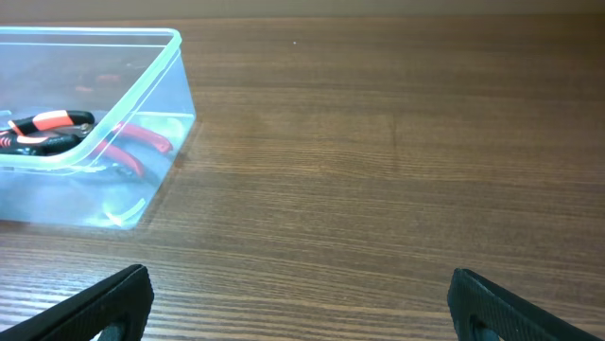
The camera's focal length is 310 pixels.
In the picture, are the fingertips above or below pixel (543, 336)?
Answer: above
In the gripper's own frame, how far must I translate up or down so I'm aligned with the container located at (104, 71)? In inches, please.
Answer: 1.1 inches up
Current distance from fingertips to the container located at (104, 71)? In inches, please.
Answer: 14.5 inches
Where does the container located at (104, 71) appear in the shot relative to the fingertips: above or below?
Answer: above
